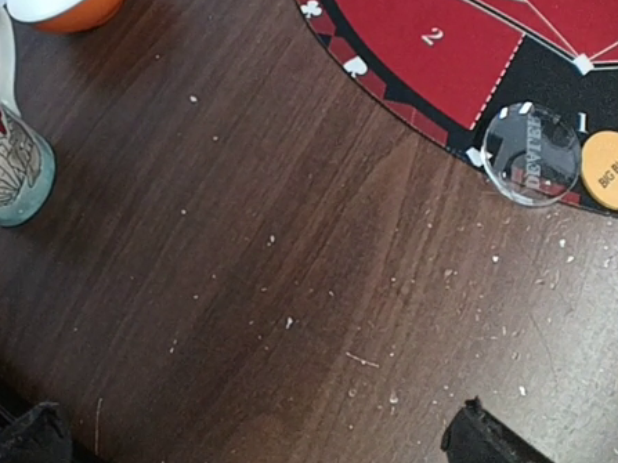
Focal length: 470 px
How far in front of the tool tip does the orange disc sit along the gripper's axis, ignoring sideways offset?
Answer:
14.6 cm
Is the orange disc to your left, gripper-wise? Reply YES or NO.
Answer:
NO
